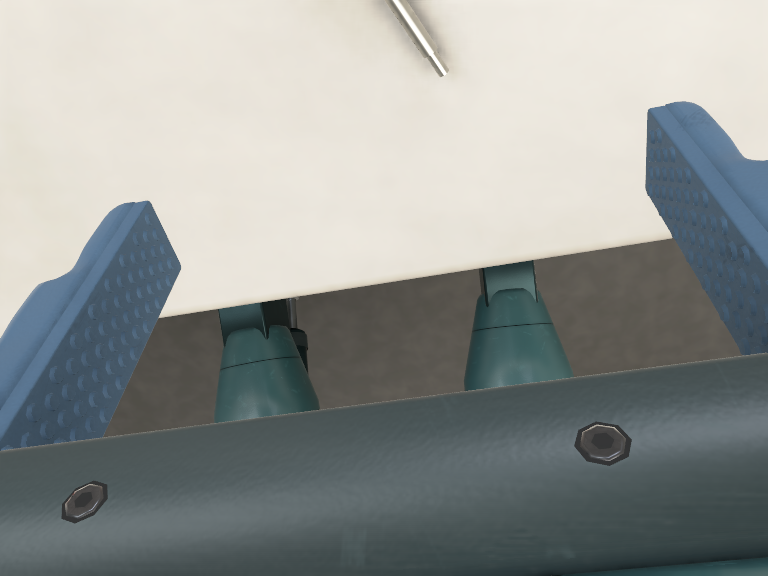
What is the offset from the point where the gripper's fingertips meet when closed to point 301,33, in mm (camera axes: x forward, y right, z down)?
(166, -42, -101)

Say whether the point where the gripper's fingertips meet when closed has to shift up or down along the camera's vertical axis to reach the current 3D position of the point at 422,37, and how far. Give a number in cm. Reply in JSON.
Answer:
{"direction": "up", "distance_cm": 9.3}

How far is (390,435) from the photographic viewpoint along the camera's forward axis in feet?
0.21

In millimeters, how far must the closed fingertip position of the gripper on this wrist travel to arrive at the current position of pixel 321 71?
200

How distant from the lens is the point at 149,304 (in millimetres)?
145

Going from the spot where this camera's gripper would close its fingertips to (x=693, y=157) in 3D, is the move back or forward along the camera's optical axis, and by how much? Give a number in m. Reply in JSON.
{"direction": "back", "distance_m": 0.033}

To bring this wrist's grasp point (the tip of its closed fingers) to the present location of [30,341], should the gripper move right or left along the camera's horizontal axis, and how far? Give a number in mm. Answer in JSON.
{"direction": "left", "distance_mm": 63}

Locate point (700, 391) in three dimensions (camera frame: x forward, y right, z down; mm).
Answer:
(61, 29, 10)

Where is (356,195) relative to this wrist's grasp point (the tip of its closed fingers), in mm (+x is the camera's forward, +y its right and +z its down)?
(219, -18, -30)

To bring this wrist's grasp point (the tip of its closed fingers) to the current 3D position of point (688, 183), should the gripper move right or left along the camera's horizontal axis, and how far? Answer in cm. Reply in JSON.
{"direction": "right", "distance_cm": 5.2}

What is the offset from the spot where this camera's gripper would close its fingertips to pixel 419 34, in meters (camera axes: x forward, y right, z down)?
(0.150, 0.014, -0.094)

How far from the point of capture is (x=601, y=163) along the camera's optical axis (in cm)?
35.4

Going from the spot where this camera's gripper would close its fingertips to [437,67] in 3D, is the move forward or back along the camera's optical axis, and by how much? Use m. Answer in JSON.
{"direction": "forward", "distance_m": 0.160}

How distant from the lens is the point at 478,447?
61 mm

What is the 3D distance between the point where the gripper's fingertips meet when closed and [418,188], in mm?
218

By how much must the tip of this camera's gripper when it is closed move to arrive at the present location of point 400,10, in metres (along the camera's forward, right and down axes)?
(0.144, 0.005, -0.102)

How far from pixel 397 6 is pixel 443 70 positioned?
3.6 cm

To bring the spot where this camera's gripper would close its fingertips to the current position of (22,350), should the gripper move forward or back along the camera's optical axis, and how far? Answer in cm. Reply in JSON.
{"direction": "back", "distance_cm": 3.9}
